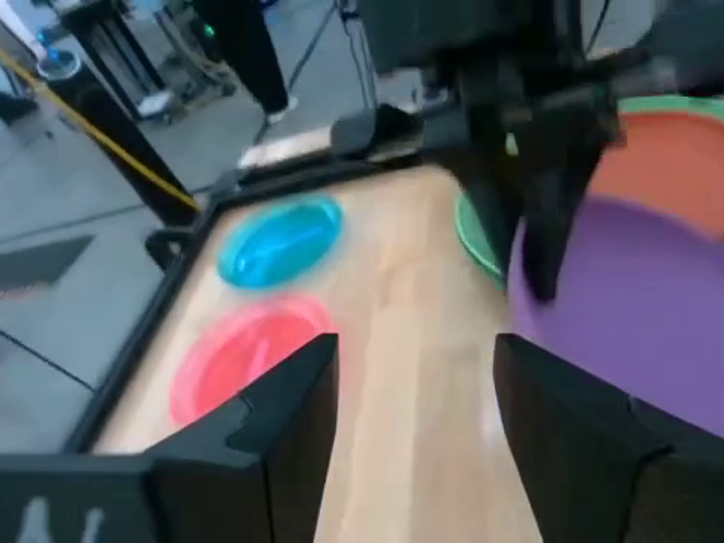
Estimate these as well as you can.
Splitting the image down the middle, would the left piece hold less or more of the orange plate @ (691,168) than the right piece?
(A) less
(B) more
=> A
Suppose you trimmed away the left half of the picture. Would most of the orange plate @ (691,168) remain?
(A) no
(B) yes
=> B
